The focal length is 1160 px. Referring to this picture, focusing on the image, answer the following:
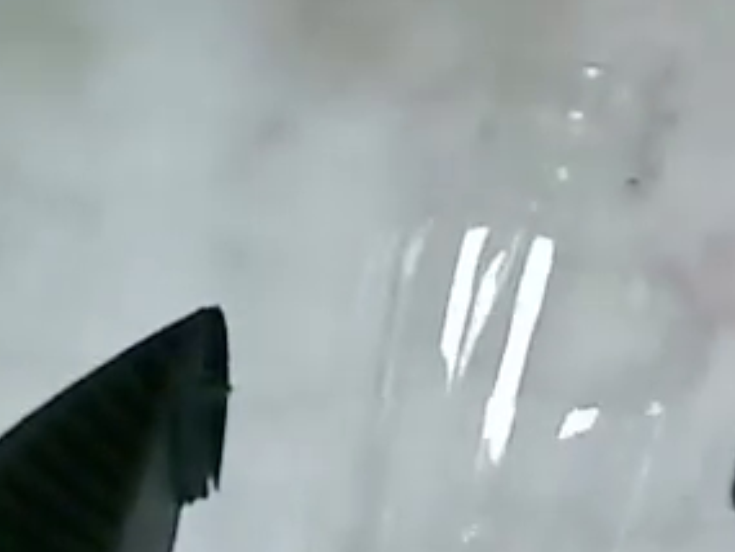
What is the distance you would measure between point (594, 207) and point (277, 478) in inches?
2.38

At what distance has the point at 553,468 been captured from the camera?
6.87 inches

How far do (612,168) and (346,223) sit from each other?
36mm

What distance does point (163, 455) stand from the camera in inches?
4.68

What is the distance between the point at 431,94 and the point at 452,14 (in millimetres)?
11

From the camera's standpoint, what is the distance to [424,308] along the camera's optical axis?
0.161m

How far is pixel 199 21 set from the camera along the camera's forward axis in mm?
142

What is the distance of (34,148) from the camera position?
0.148 metres

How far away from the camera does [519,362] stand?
166 mm

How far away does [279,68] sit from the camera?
0.145 meters

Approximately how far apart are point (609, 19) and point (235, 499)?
0.087 metres

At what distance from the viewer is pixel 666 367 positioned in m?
0.168

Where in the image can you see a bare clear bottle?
(522, 468)

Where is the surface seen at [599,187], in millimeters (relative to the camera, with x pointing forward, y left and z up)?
(155, -31, 12)

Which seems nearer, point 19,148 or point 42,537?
point 42,537

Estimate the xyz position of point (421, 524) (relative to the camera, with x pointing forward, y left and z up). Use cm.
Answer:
(17.7, -0.8, -3.7)

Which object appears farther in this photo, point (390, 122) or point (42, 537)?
point (390, 122)
